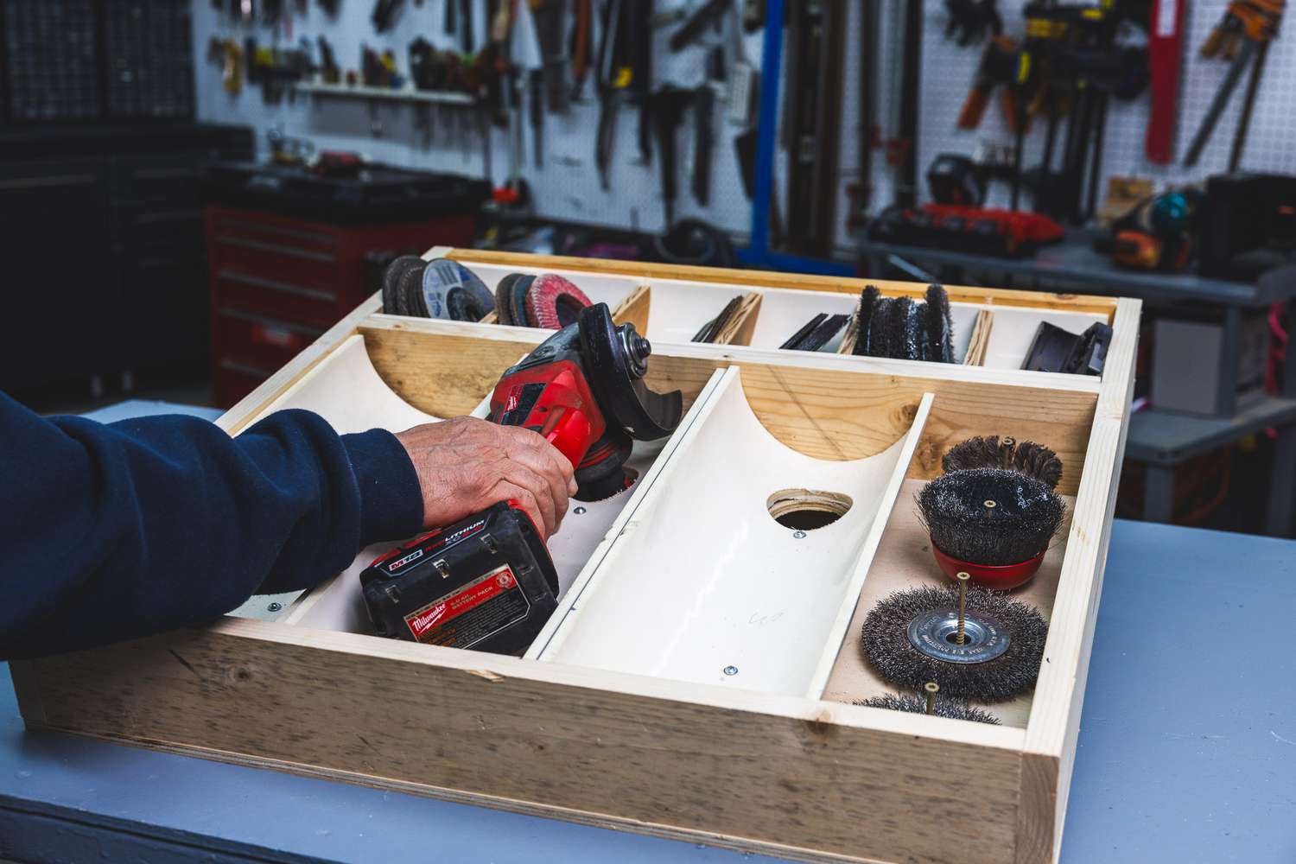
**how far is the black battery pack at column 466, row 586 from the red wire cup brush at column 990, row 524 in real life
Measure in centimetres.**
About 35.2 centimetres apart.

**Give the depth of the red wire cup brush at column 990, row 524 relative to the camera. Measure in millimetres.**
Looks like 1271 millimetres.

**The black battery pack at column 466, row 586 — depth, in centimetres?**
Its depth is about 122.0 centimetres.

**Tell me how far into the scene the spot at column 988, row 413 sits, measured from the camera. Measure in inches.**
The camera is 57.4 inches from the spot at column 988, row 413.

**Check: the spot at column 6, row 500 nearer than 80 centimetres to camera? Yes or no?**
No.

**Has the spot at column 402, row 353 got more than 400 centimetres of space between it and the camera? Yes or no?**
No.

